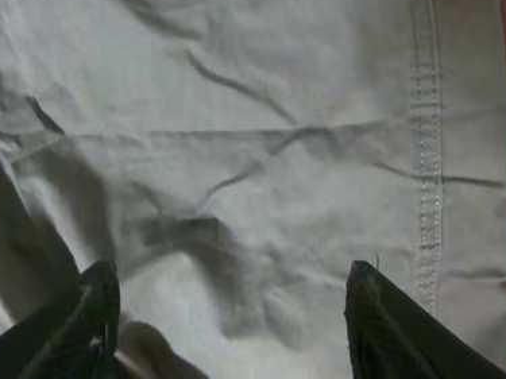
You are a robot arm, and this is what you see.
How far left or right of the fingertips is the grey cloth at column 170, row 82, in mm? left 37
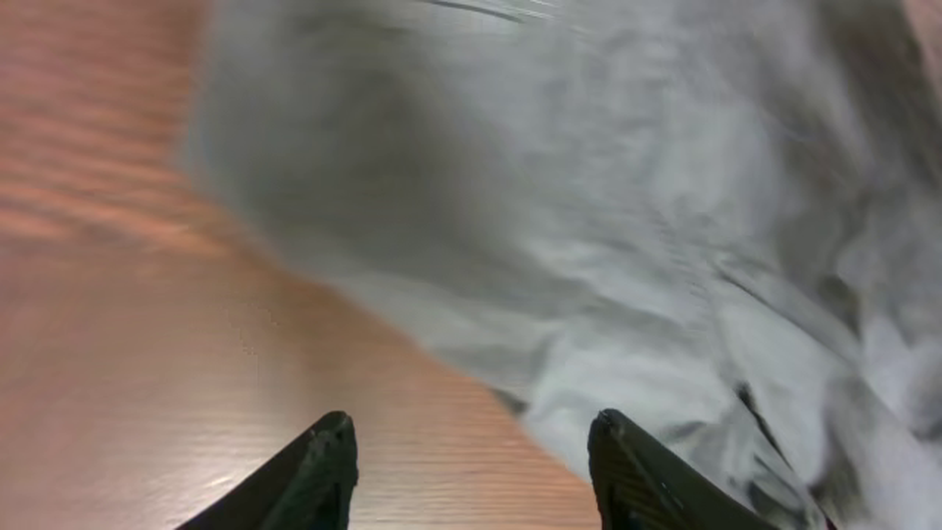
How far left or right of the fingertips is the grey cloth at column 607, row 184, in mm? right 81
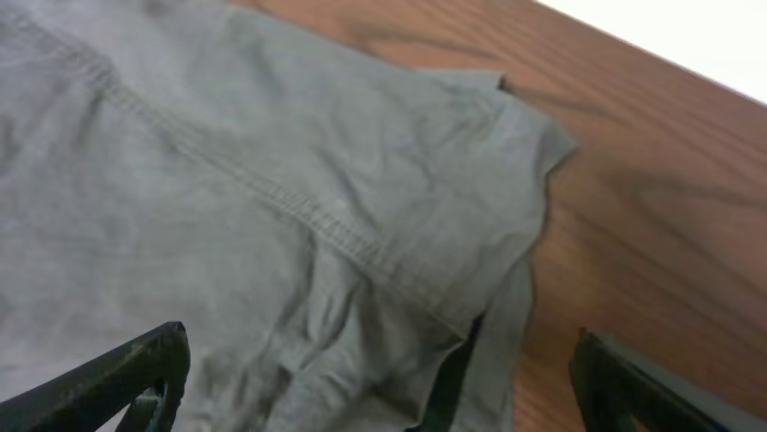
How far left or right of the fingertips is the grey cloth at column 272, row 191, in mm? left 65
